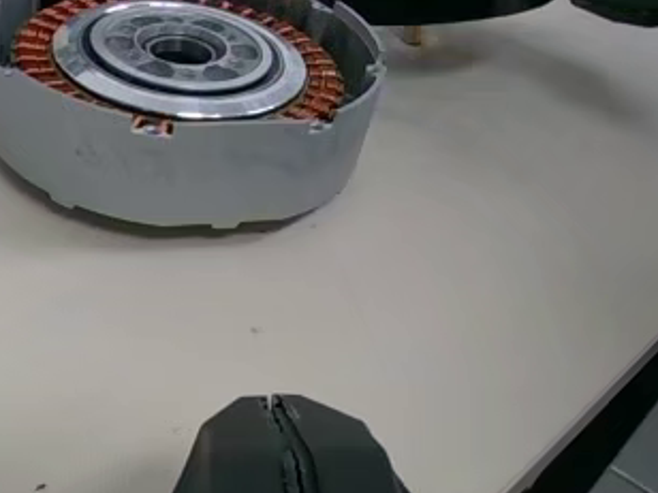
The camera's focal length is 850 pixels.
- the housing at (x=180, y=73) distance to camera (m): 0.19
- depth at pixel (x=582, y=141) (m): 0.26
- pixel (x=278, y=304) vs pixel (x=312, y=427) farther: pixel (x=278, y=304)
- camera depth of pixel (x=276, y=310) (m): 0.17
